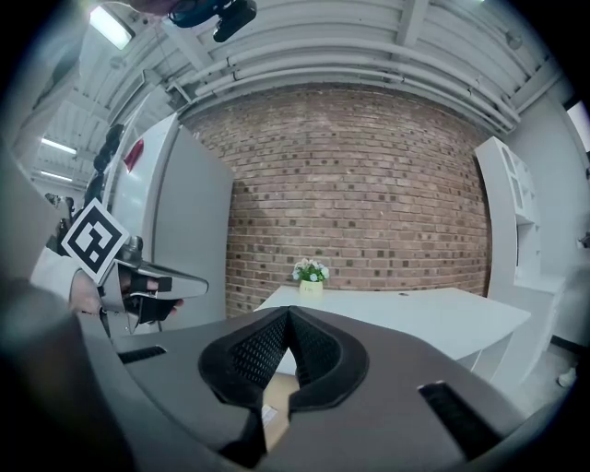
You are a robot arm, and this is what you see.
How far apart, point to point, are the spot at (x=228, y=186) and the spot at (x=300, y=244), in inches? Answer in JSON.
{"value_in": 23.5}
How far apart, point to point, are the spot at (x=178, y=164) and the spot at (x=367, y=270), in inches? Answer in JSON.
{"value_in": 43.2}
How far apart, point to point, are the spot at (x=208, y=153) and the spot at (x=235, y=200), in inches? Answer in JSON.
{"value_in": 14.7}
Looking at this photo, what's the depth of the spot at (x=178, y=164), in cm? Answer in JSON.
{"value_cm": 44.5}
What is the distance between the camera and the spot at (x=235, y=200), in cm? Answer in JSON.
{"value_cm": 92.7}
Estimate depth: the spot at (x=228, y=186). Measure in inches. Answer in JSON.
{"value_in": 32.3}
